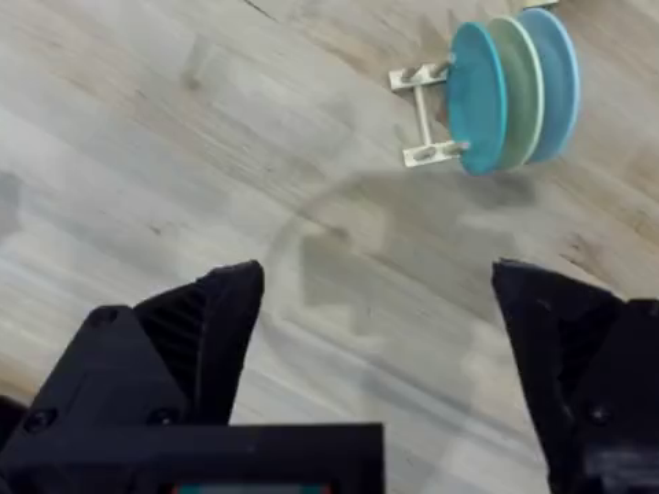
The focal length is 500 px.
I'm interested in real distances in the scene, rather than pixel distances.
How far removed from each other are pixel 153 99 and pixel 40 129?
0.097m

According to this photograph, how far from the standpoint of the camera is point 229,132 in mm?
445

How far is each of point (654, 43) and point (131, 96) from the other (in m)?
0.468

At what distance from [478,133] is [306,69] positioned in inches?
6.28

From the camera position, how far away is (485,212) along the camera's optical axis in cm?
45.4

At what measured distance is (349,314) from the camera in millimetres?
467

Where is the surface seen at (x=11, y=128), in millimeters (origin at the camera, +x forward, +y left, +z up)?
(446, 265, 100)

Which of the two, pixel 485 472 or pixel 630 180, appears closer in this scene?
pixel 630 180

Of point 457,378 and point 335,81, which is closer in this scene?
point 335,81

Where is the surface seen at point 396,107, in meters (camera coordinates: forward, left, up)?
(0.441, -0.059, 0.124)

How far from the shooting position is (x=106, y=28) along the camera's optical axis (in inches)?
17.10

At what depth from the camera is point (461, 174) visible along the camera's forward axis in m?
0.449

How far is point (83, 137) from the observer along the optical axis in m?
0.447

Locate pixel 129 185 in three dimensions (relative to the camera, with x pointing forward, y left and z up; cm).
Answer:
(45.2, 17.2, 5.3)

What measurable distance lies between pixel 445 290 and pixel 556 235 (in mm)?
117

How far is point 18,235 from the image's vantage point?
45.9 cm

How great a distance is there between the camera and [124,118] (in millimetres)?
445

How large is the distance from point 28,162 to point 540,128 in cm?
41.8

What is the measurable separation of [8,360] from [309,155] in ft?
1.058

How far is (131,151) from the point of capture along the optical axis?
0.448 m
